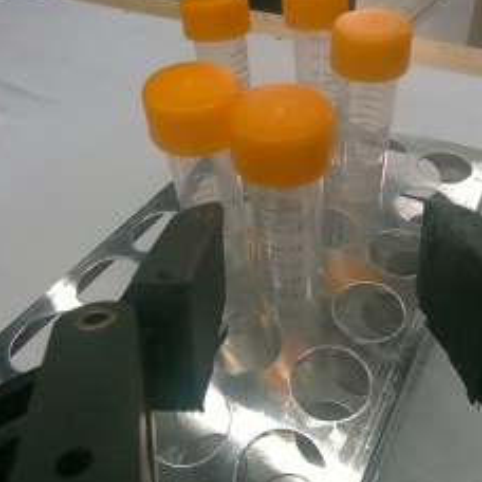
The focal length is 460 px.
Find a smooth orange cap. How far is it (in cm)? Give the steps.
Position in the image: (373, 30)
Opposite edges: (332, 45), (411, 45)
Size in the image = 411 - 332 = 79 px
Physical size ≈ 2.0 cm
Distance from the camera = focal length · physical size / size in the image = 460 · 2.0 / 79 = 11.6 cm
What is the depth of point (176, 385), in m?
0.079
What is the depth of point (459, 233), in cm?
8.5
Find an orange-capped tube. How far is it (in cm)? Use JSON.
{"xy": [282, 117], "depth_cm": 8.5}
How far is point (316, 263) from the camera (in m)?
0.117
